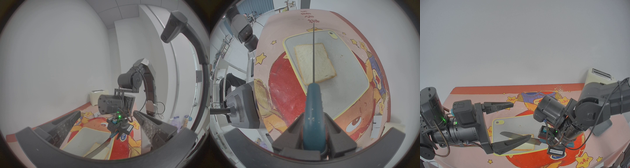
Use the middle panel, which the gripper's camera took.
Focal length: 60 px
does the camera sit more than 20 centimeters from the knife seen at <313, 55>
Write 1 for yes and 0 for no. 0
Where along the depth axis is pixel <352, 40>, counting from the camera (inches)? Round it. Its depth is about 7 inches.
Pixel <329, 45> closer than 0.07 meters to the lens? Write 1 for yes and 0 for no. 0
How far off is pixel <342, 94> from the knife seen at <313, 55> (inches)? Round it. Estimated: 4 inches.
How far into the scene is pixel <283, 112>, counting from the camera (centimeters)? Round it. Roughly 10 centimeters from the viewpoint.
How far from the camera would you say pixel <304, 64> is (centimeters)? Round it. It's 11 centimeters away.
